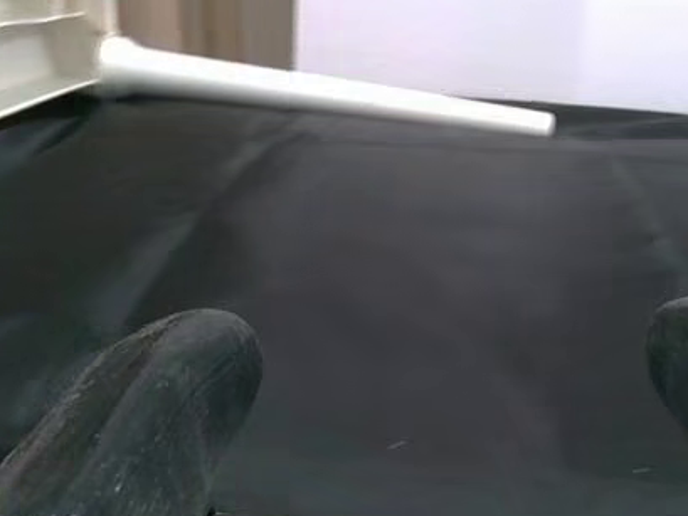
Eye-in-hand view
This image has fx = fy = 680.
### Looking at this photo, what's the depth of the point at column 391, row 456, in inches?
Approximately 7 in.

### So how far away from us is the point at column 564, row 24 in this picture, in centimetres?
Approximately 67 cm.

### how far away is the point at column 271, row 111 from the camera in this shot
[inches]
Approximately 23 in.

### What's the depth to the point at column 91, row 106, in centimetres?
Approximately 54 cm.

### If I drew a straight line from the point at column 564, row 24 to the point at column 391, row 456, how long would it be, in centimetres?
Approximately 61 cm.

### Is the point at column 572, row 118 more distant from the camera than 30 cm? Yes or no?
Yes.

